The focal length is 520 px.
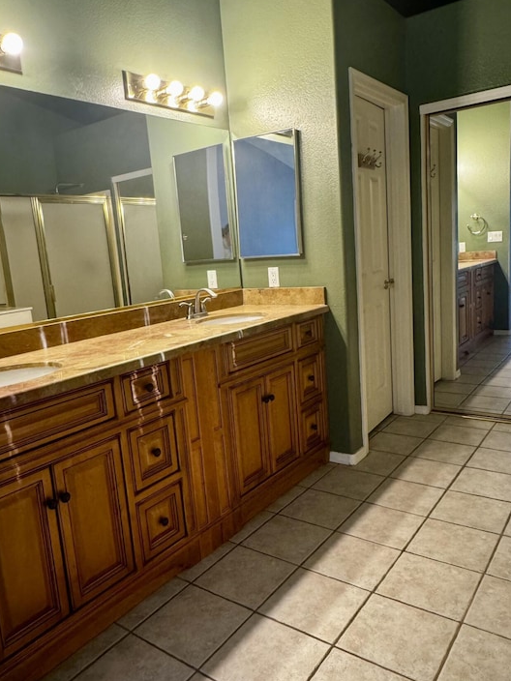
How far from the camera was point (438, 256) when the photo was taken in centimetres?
394

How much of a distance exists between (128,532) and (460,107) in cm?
295

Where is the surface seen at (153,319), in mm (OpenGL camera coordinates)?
(-508, 103, -2573)

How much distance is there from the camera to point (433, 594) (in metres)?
1.79

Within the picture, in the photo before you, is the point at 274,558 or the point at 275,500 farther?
the point at 275,500

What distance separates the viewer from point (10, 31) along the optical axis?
1.94 m

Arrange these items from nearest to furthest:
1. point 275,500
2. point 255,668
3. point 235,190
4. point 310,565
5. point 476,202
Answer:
point 255,668, point 310,565, point 275,500, point 235,190, point 476,202

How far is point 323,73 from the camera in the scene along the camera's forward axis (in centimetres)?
256

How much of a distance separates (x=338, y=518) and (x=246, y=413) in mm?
619

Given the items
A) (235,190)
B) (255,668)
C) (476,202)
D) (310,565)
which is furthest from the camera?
(476,202)

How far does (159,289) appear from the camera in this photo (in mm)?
2640

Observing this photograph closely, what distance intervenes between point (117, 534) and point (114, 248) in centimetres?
127

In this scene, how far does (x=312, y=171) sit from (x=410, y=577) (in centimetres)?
192

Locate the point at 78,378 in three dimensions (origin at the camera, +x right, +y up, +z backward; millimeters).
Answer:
(-515, -111, -1502)

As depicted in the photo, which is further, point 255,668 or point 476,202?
point 476,202

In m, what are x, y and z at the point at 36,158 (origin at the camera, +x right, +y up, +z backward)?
(-0.87, 0.72, -2.03)

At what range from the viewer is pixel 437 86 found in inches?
125

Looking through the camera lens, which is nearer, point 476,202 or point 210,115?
point 210,115

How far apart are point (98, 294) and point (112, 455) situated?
891 mm

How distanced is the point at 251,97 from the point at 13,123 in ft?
4.52

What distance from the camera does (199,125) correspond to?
9.31ft

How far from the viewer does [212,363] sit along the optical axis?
81.3 inches

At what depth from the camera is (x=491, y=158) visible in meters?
5.00
